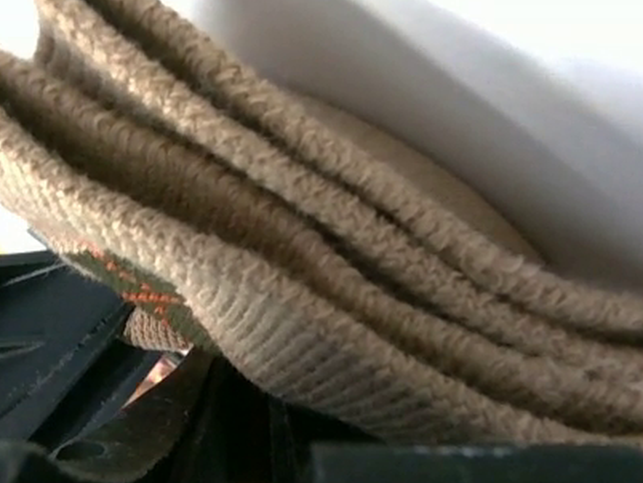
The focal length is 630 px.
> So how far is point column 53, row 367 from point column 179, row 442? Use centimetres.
6.9 centimetres
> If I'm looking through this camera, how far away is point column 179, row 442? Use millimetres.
78 millimetres
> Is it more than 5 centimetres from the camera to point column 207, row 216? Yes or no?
yes
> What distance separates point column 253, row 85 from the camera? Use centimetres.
7.6 centimetres
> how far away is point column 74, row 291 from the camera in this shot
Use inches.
5.5 inches
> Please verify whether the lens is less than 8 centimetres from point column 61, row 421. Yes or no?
no
